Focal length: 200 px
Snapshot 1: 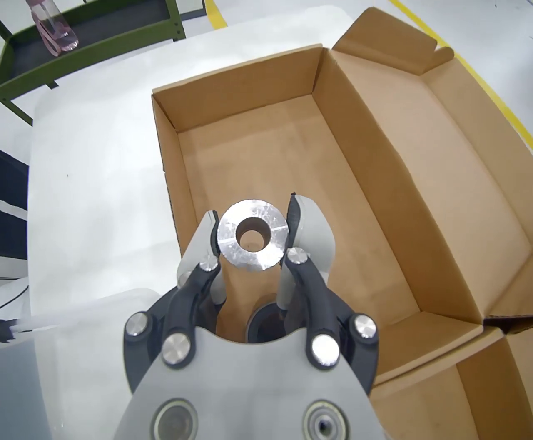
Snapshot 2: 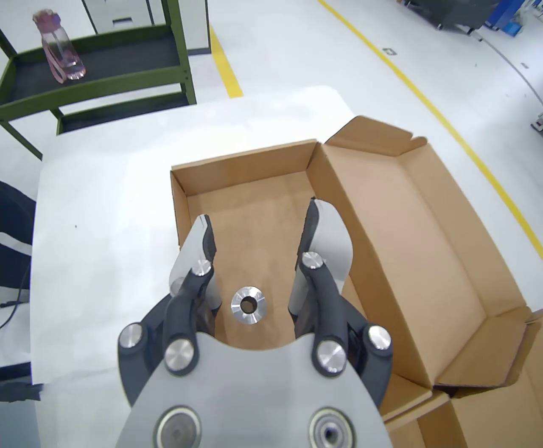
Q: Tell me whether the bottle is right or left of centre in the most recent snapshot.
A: left
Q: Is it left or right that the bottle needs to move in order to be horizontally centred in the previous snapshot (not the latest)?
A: right
